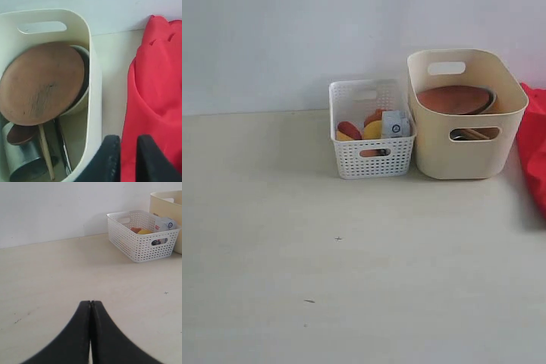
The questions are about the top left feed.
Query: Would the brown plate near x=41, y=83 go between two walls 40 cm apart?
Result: yes
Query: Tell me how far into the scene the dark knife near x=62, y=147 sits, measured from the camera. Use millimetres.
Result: about 422 mm
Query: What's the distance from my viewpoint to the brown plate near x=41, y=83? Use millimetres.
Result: about 430 mm
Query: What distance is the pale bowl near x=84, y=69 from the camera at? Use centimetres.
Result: about 42.6 cm
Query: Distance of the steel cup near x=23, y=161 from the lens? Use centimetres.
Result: about 37.4 cm
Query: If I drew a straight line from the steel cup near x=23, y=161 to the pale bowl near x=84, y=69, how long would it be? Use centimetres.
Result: about 16.0 cm
